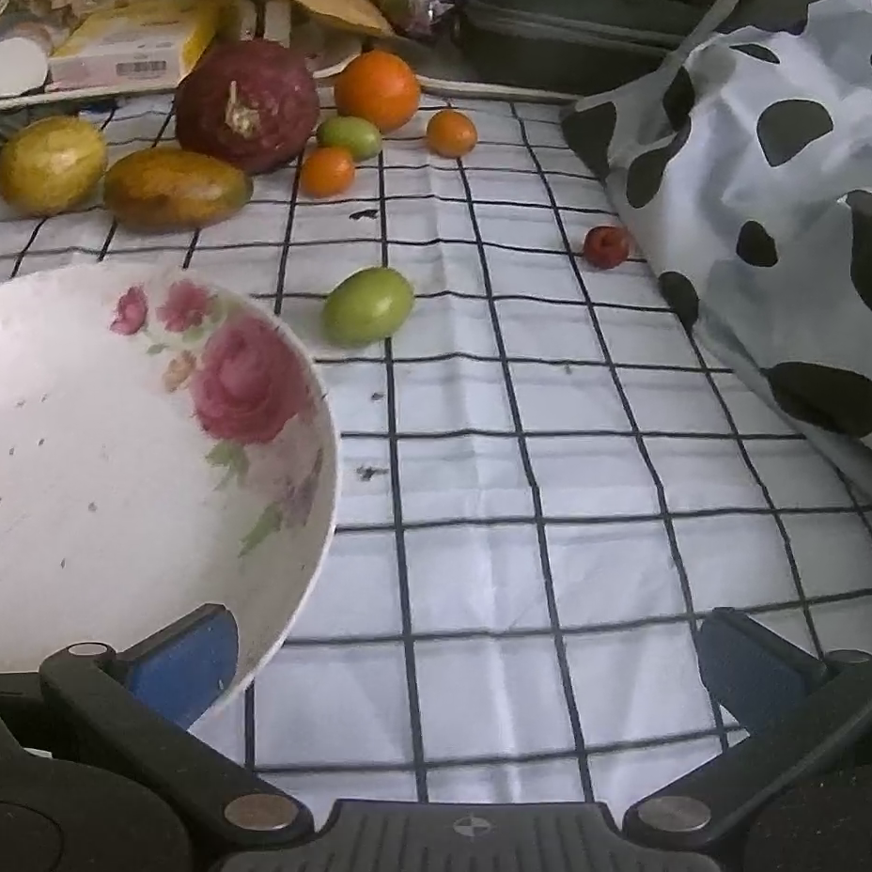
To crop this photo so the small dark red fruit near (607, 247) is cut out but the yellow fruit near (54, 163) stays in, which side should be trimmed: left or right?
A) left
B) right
B) right
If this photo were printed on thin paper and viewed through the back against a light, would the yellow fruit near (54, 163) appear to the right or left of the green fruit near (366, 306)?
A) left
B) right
B) right
